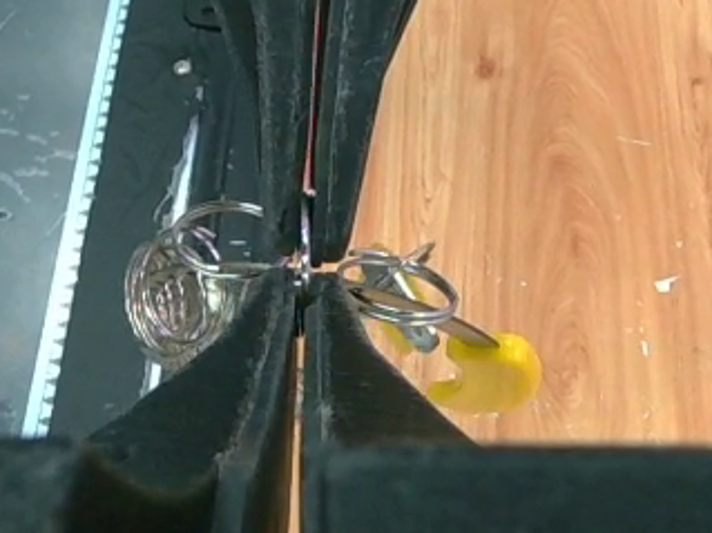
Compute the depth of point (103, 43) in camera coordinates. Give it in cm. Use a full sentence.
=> Along the camera's viewing axis, point (103, 43) is 53.6 cm out.
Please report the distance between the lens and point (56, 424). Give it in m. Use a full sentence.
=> Point (56, 424) appears at a camera distance of 0.473 m.
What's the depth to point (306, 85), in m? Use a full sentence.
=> From the lens, point (306, 85) is about 0.129 m away.
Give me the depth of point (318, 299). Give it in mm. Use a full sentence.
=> The camera is separated from point (318, 299) by 129 mm.
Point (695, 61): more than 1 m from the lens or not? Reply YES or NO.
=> NO.
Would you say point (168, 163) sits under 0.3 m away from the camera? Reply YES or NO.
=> NO.
